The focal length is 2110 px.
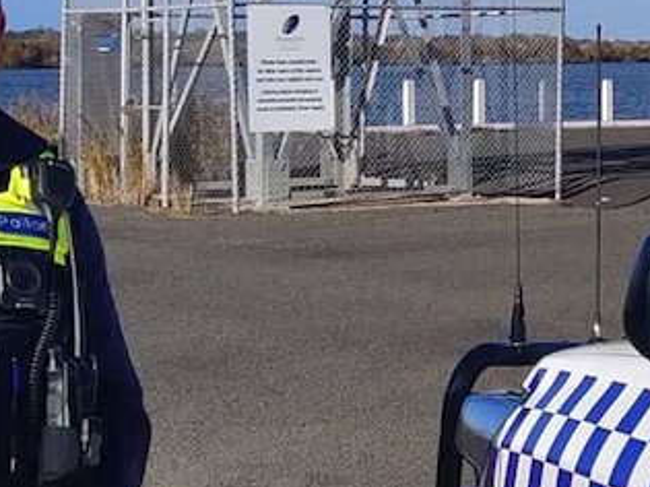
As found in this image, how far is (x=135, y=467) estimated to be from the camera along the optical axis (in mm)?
3512

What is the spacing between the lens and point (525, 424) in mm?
3947

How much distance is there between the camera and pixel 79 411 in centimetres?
324

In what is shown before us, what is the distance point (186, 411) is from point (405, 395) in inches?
42.8

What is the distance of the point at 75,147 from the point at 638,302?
1930 cm

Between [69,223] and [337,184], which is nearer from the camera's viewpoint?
[69,223]

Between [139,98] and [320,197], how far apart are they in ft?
7.35

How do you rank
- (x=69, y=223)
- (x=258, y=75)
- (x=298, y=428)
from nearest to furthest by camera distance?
(x=69, y=223)
(x=298, y=428)
(x=258, y=75)

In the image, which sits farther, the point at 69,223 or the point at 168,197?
the point at 168,197

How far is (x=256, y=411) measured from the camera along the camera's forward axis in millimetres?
9939

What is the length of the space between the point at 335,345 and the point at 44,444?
343 inches

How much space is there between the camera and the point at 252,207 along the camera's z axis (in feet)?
66.6

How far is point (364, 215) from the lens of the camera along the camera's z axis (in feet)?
66.1

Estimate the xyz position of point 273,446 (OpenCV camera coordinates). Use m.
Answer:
(-0.22, 0.88, 9.11)

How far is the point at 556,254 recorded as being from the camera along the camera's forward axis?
1638 centimetres

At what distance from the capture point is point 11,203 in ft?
10.8

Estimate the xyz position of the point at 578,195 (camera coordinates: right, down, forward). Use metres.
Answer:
(2.67, -0.51, 22.08)

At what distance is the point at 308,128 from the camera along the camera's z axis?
19657 mm

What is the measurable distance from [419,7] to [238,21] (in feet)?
5.81

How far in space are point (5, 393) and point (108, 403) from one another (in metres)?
0.38

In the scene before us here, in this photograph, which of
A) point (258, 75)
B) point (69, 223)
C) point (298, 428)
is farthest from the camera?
point (258, 75)

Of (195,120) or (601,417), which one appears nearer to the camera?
(601,417)

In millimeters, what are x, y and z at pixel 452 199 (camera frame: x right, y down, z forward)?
(1300, -452, 21409)
